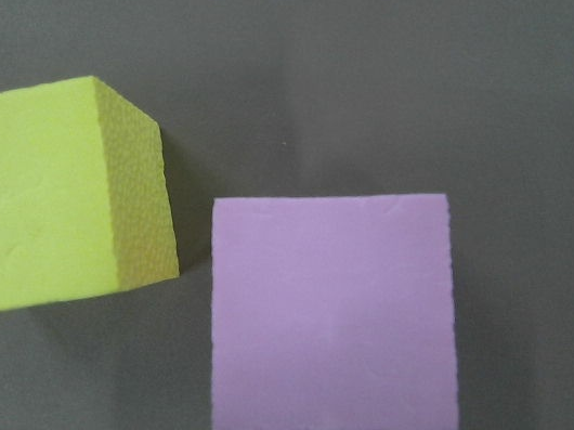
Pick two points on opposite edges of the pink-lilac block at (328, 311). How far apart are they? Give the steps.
True size ≈ 6.3 cm
Endpoints: (211, 311), (454, 311)
Apparent size = 454 − 211 = 243 px
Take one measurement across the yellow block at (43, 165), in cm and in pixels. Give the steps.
True size ≈ 6.0 cm
Endpoints: (31, 87), (66, 300)
Apparent size = √((66 − 31)² + (300 − 87)²) = 216 px
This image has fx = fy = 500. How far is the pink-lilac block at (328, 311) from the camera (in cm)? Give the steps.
Depth = focal length × true size / apparent size = 500 × 6.3 / 243 = 13.0 cm
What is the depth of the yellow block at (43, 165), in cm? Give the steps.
Depth = focal length × true size / apparent size = 500 × 6.0 / 216 = 13.9 cm
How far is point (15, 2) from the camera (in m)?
0.21
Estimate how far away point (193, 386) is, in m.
0.19
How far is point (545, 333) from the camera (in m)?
0.19
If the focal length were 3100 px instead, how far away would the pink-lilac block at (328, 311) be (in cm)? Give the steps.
Depth = focal length × true size / apparent size = 3100 × 6.3 / 243 = 80.4 cm
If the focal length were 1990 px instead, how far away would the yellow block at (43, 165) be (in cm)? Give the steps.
Depth = focal length × true size / apparent size = 1990 × 6.0 / 216 = 55.3 cm
